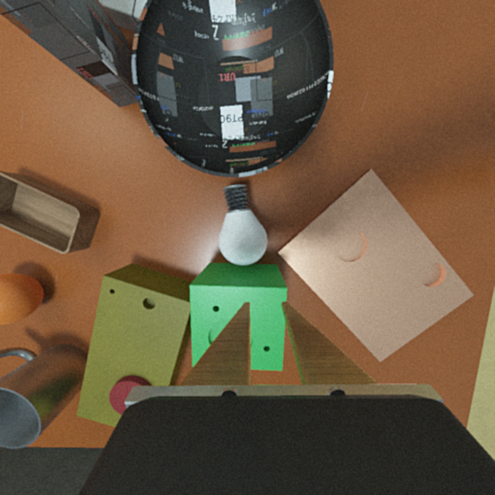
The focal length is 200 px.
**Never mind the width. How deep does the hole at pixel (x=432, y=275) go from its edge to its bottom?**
roughly 0.005 metres

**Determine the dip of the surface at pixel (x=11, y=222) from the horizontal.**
roughly 89°

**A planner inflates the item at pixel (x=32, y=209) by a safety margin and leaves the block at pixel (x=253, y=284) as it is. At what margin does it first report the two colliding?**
roughly 0.144 metres

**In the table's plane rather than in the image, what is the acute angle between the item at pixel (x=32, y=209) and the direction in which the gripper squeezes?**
roughly 27°

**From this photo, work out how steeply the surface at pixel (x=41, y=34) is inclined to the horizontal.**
roughly 90°

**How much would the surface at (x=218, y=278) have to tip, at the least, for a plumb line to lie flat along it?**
roughly 0°

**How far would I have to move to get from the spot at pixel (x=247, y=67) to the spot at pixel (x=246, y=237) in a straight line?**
roughly 0.176 metres

